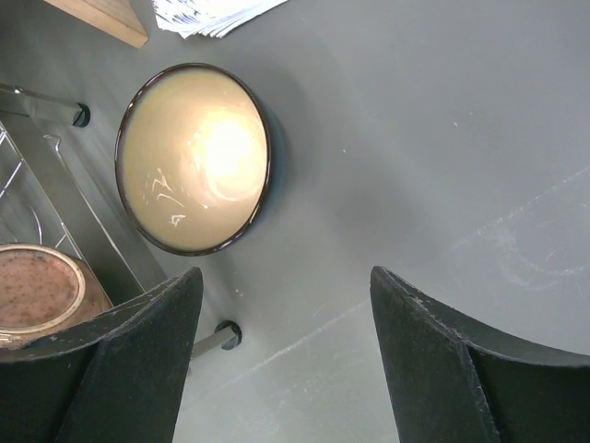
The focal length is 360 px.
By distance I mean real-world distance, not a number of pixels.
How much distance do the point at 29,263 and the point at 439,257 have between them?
0.265 m

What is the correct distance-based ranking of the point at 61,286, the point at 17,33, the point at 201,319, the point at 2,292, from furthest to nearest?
the point at 17,33, the point at 201,319, the point at 61,286, the point at 2,292

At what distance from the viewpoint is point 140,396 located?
8.7 cm

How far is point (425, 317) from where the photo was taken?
0.092m

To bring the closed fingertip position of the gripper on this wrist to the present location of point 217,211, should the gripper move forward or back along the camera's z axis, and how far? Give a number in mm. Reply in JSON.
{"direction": "forward", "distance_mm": 115}

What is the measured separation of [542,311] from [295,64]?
235 millimetres

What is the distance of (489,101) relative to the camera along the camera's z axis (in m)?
0.222

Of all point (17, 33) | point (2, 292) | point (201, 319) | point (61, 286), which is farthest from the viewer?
point (17, 33)

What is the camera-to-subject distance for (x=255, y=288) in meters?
0.292

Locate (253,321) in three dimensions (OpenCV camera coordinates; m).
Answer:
(-0.033, 0.079, 0.294)

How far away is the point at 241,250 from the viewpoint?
0.968 feet

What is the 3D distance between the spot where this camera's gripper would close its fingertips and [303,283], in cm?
13.0

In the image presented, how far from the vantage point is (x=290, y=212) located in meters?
0.277

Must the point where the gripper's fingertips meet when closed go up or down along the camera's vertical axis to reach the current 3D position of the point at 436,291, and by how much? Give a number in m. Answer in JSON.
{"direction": "down", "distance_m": 0.024}

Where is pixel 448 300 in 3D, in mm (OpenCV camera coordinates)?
(102, 50, 238)

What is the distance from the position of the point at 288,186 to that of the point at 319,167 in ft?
0.094

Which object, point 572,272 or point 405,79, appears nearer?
point 572,272

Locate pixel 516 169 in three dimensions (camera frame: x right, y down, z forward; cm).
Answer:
(13.6, -3.4, 21.9)

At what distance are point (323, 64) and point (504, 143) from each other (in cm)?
13.4

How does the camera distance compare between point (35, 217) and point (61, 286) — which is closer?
point (61, 286)

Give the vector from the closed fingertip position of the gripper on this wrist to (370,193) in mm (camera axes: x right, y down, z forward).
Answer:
(56, -42, 104)

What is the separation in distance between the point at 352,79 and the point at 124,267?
0.220m

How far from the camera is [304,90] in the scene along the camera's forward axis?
0.877ft

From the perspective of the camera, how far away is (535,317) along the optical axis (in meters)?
0.219

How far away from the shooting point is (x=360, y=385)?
26.3 cm

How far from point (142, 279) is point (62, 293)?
0.106 m

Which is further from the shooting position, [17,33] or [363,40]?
[17,33]
